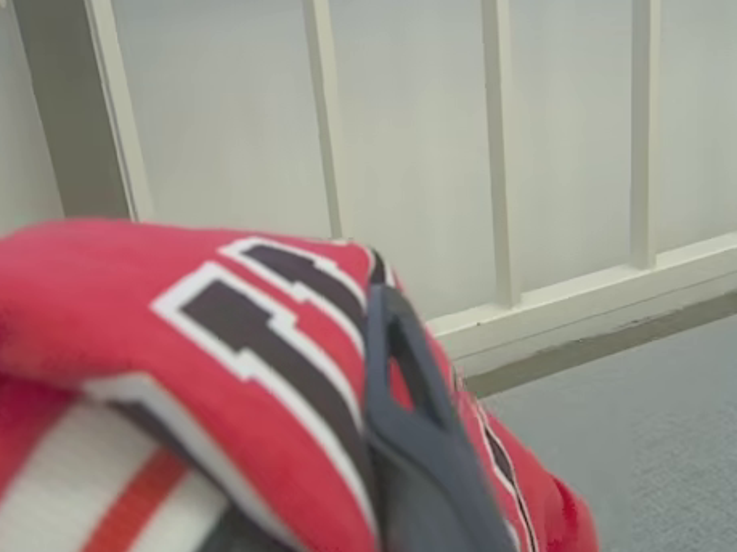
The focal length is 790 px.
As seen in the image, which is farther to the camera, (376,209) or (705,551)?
(376,209)

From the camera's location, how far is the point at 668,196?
3.501 feet

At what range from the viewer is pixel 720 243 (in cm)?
105.8

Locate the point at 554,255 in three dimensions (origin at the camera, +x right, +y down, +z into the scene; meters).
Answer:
(0.243, -0.026, 1.041)

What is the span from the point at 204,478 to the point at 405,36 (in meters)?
0.883

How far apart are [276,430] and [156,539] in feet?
0.045

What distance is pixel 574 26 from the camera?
3.075ft

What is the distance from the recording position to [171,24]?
823mm

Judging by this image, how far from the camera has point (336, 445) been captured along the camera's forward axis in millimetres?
76

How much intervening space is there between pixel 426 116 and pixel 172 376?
2.962 ft

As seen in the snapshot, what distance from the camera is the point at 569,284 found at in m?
0.988

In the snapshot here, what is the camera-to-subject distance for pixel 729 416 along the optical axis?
0.417m

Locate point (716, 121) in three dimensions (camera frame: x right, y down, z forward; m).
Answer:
(0.464, -0.206, 1.064)

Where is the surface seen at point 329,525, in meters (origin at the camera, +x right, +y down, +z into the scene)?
(-0.003, 0.022, 0.070)

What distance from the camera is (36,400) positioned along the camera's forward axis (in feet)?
0.233

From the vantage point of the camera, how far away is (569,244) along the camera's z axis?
1.045 meters

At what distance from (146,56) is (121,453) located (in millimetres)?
836

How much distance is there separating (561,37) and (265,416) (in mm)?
943

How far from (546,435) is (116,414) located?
1.206 ft
